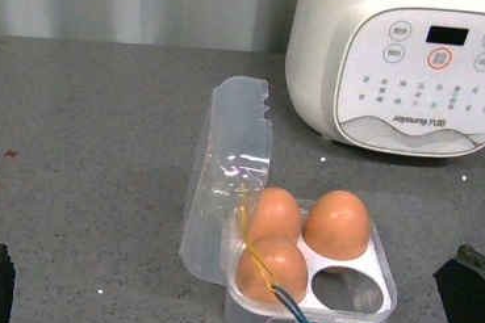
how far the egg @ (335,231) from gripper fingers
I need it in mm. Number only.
238
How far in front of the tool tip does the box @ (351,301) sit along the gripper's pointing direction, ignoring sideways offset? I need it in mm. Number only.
152
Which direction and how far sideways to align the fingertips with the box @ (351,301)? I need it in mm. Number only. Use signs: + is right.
95
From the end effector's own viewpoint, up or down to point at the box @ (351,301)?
down
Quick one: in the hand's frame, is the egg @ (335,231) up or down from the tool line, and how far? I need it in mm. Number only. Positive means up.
-133
